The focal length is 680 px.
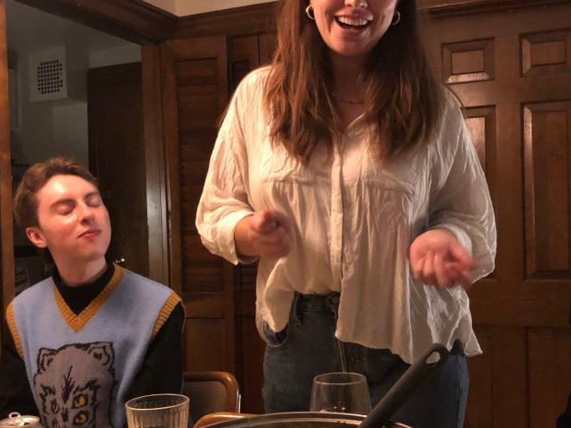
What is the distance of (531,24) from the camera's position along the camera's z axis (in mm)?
2769

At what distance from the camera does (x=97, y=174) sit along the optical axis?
4.19m

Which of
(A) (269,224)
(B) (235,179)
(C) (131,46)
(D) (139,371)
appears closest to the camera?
(A) (269,224)

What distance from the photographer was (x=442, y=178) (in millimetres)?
1278

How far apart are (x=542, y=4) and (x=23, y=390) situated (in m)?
2.34

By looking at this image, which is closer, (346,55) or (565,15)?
(346,55)

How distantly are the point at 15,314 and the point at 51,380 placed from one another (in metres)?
0.23

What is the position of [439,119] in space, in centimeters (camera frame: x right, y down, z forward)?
(29, -17, 127)

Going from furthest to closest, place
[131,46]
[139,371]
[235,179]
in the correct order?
[131,46] → [139,371] → [235,179]

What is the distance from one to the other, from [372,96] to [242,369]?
88.5 inches

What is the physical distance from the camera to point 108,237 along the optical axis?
5.81 ft

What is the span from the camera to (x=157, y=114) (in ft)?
11.0

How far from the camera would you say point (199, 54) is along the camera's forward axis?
10.8ft

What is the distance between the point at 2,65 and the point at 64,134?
234 centimetres

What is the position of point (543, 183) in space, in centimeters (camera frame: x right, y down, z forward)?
(105, -13, 276)

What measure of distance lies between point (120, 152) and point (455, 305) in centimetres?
317

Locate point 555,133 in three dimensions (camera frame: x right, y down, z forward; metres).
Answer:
(1.09, -0.33, 2.74)

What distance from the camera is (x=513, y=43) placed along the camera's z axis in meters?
2.79

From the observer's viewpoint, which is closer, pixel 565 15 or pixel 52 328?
pixel 52 328

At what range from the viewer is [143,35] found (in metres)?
3.27

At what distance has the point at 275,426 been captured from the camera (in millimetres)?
703

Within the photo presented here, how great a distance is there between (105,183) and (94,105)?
1.54ft
